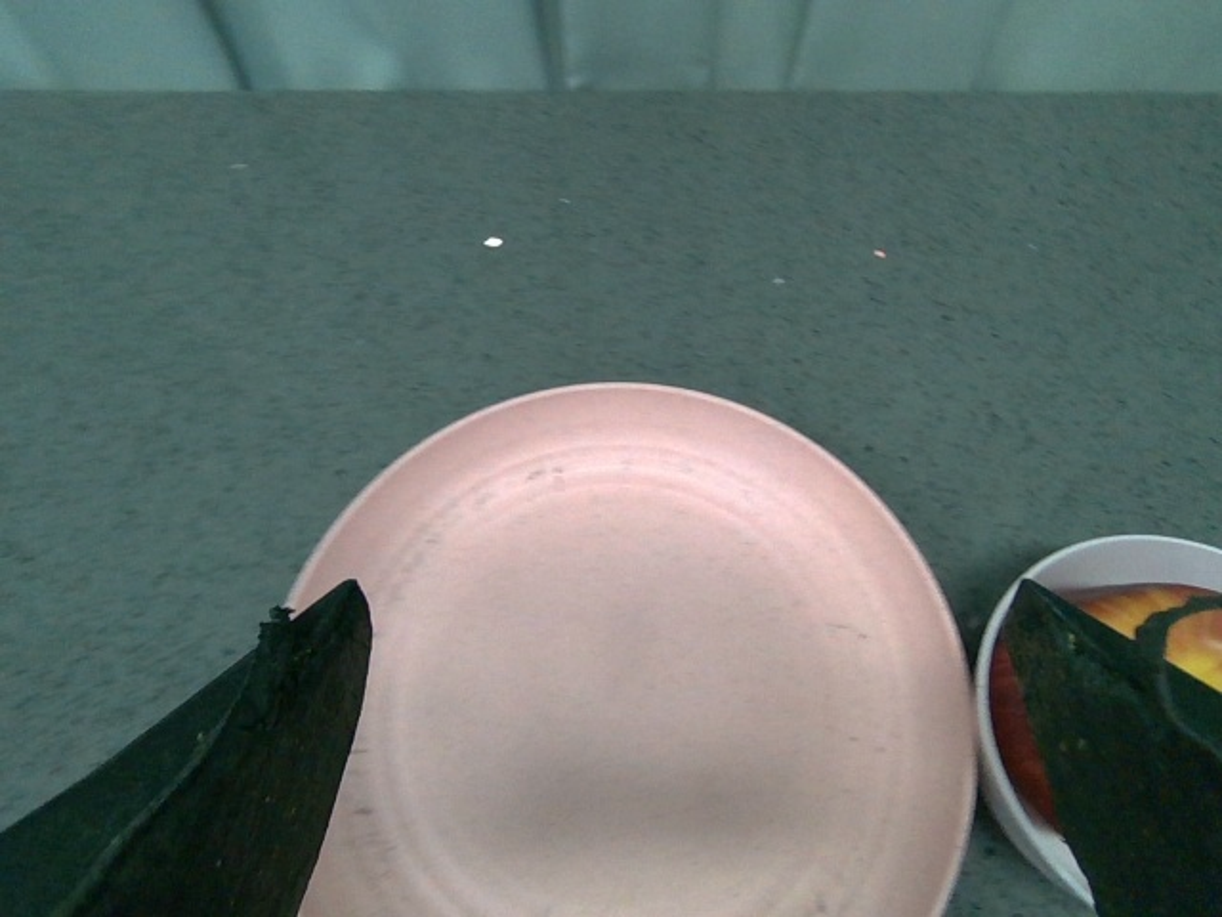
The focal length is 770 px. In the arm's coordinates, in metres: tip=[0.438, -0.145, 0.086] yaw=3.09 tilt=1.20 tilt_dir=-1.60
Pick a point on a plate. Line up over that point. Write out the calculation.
Plate: pixel (669, 688)
Where the gripper would land: (663, 876)
Offset right in the picture ≈ 0.004 m
Offset up in the picture ≈ 0.058 m
Picture right, in the arm's axes = (cos(yaw), sin(yaw)) = (cos(3.09), sin(3.09)) = (-0.999, 0.052)
Picture up, in the arm's axes = (-sin(yaw), cos(yaw)) = (-0.052, -0.999)
Move = offset right × picture right + offset up × picture up = 0.004 × (-0.999, 0.052) + 0.058 × (-0.052, -0.999) = (-0.007, -0.058) m
New position = tip + move = (0.438, -0.145) + (-0.007, -0.058) = (0.431, -0.203) m
Length of the move = √((-0.007)² + (-0.058)²) = 0.058 m
Already lined up (within 0.02 m)? 0.058 ≥ 0.02, so no
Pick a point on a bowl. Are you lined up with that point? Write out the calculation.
Bowl: pixel (1117, 558)
Where the gripper would land: (663, 876)
Offset right in the picture ≈ 0.151 m
Offset up in the picture ≈ 0.084 m
Picture right, in the arm's axes = (cos(yaw), sin(yaw)) = (cos(3.09), sin(3.09)) = (-0.999, 0.052)
Picture up, in the arm's axes = (-sin(yaw), cos(yaw)) = (-0.052, -0.999)
Move = offset right × picture right + offset up × picture up = 0.151 × (-0.999, 0.052) + 0.084 × (-0.052, -0.999) = (-0.155, -0.076) m
New position = tip + move = (0.438, -0.145) + (-0.155, -0.076) = (0.283, -0.221) m
Length of the move = √((-0.155)² + (-0.076)²) = 0.173 m
Lined up (within 0.02 m)? 0.173 ≥ 0.02, so no
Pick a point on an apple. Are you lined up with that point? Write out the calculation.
Apple: pixel (1121, 606)
Where the gripper would land: (663, 876)
Offset right in the picture ≈ 0.128 m
Offset up in the picture ≈ 0.055 m
Picture right, in the arm's axes = (cos(yaw), sin(yaw)) = (cos(3.09), sin(3.09)) = (-0.999, 0.052)
Picture up, in the arm's axes = (-sin(yaw), cos(yaw)) = (-0.052, -0.999)
Move = offset right × picture right + offset up × picture up = 0.128 × (-0.999, 0.052) + 0.055 × (-0.052, -0.999) = (-0.131, -0.048) m
New position = tip + move = (0.438, -0.145) + (-0.131, -0.048) = (0.307, -0.193) m
Length of the move = √((-0.131)² + (-0.048)²) = 0.140 m
Lined up (within 0.02 m)? 0.140 ≥ 0.02, so no
